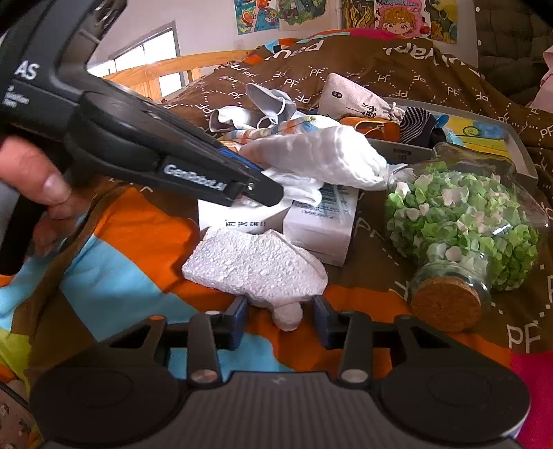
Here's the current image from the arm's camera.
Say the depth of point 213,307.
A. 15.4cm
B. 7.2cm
A
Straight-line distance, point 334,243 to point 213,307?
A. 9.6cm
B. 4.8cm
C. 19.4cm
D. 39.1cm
A
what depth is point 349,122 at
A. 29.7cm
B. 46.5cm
A
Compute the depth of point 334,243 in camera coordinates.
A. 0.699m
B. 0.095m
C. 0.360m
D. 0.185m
D
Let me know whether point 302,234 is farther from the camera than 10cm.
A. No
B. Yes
B
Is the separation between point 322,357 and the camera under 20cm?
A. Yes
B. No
A
